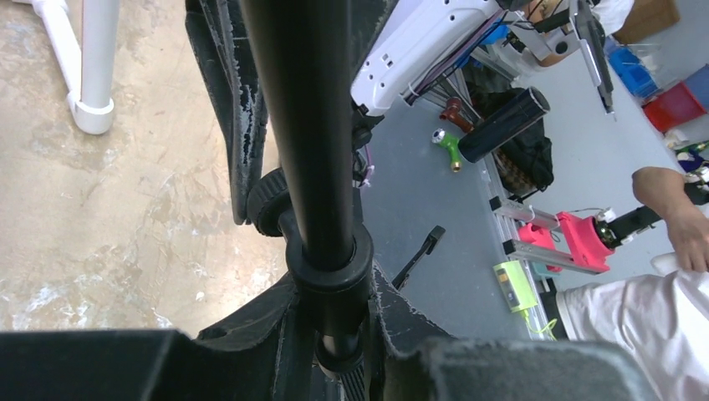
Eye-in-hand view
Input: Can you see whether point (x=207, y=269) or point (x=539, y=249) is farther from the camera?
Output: point (x=539, y=249)
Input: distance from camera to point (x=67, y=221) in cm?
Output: 35.7 centimeters
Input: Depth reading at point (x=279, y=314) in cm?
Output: 8.5 centimeters
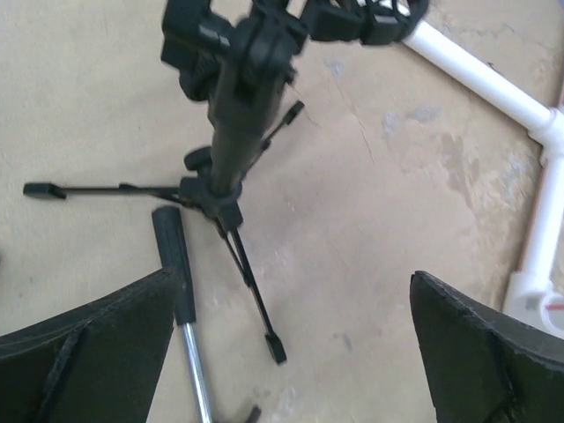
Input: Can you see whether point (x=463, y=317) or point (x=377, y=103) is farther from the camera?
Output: point (x=377, y=103)
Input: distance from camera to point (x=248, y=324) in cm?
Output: 26.9 centimeters
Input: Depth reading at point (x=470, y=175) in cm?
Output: 34.6 centimeters
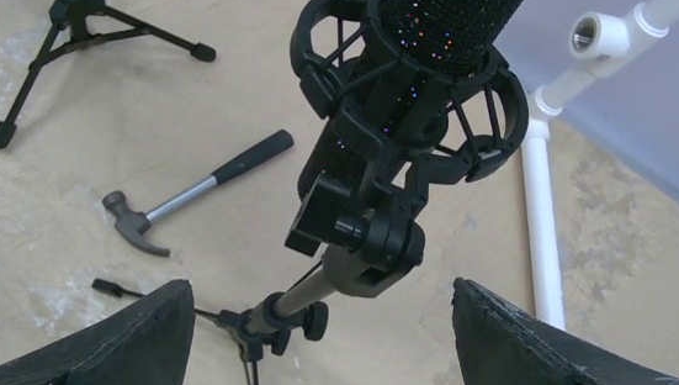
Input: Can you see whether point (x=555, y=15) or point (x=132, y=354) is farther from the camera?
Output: point (x=555, y=15)
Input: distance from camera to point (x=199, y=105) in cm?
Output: 47.3 centimeters
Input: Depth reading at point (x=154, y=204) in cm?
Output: 43.3 centimeters
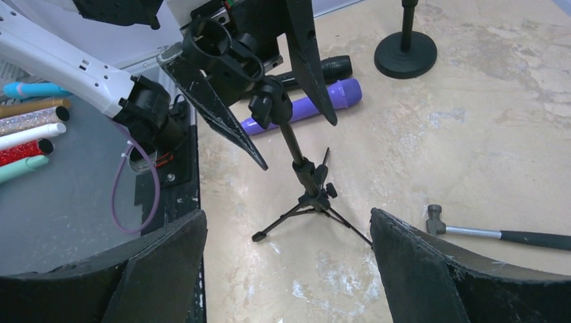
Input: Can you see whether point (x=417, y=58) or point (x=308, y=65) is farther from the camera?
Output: point (x=417, y=58)
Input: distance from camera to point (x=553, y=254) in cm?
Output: 35.1 centimeters
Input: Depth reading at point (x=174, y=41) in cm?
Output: 73.8 centimeters
